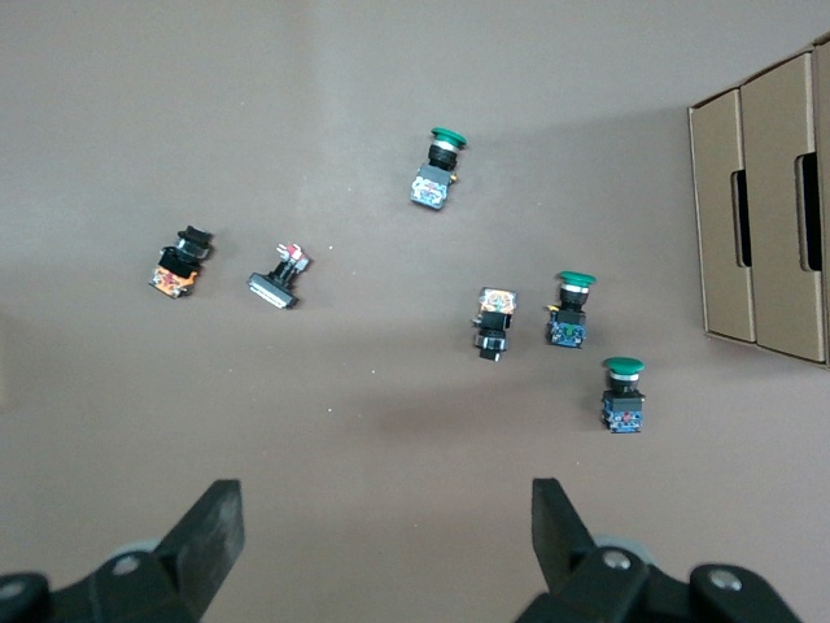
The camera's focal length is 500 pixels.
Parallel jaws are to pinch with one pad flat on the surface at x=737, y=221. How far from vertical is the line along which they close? Approximately 90°
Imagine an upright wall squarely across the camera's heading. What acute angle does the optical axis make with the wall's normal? Approximately 83°
